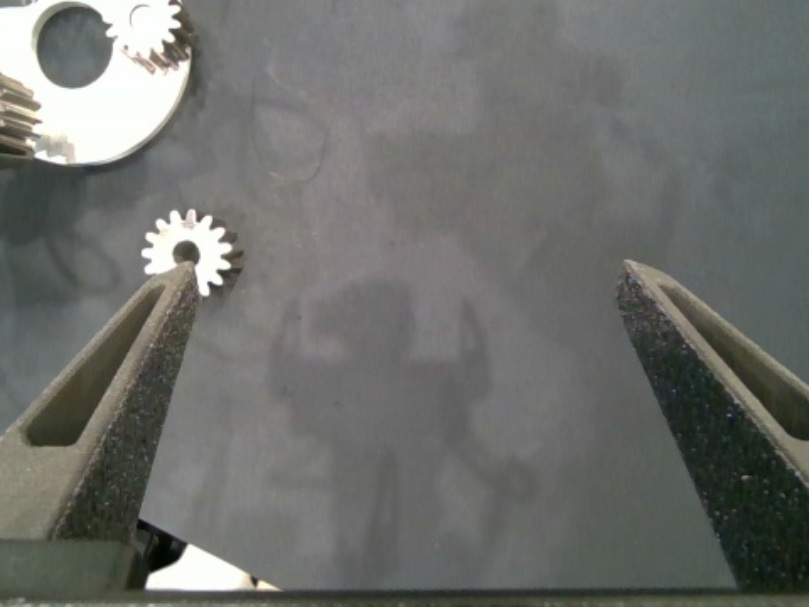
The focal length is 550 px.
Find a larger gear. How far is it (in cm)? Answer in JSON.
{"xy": [152, 32], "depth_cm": 29.1}
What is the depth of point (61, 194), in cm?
33.4
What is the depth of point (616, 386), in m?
0.33
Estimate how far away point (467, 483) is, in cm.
33.6
